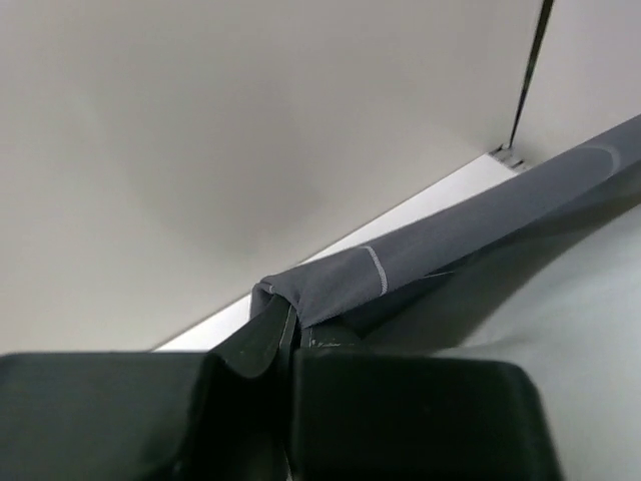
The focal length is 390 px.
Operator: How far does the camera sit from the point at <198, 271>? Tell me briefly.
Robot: In this image, the depth of the point at <198, 271> is roughly 63.2 cm.
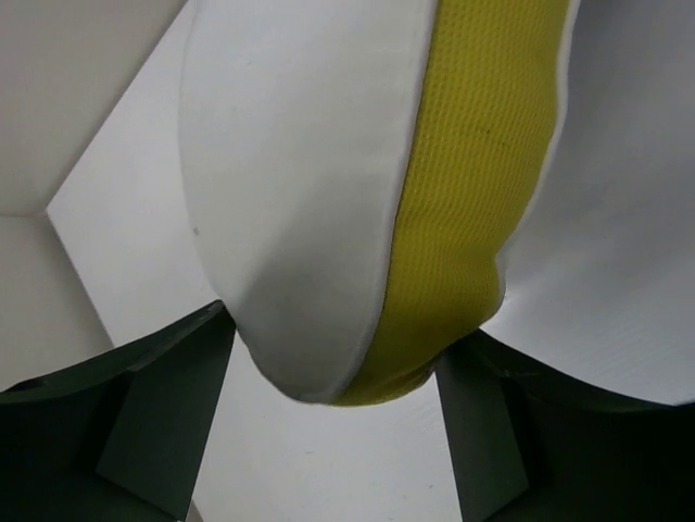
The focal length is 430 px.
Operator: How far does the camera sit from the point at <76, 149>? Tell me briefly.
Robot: In this image, the depth of the point at <76, 149> is roughly 52.8 cm.
